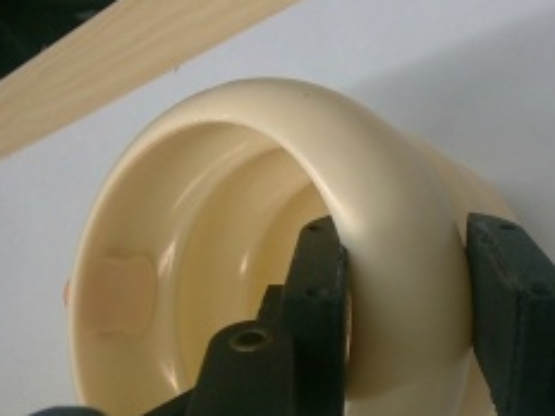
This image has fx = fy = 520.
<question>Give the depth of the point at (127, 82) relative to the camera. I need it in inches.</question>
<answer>15.1 inches</answer>
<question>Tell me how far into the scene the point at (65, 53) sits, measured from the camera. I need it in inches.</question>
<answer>17.8 inches</answer>
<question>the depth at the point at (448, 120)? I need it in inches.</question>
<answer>7.7 inches</answer>
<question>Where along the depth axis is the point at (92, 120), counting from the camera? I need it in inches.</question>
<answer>14.6 inches</answer>
